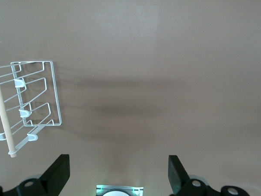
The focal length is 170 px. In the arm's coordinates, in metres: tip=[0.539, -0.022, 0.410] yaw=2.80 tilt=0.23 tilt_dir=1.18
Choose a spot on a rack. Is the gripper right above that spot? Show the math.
Rack: at (23, 113)
Going straight down, the gripper lands at: (128, 74)
Gap right in the image ≈ -0.271 m
Gap up in the image ≈ -0.065 m
Image right, in the arm's axes = (cos(yaw), sin(yaw)) = (cos(2.80), sin(2.80)) = (-0.942, 0.335)
Image up, in the arm's axes = (-sin(yaw), cos(yaw)) = (-0.335, -0.942)
Move = gap right × image right + gap up × image up = -0.271 × (-0.942, 0.335) + (-0.065) × (-0.335, -0.942) = (0.277, -0.030) m
Goal = tip + move = (0.539, -0.022) + (0.277, -0.030) = (0.816, -0.052) m
Distance to move = √(0.277² + (-0.030)²) = 0.279 m
Lined up (within 0.02 m)? 0.279 ≥ 0.02, so no
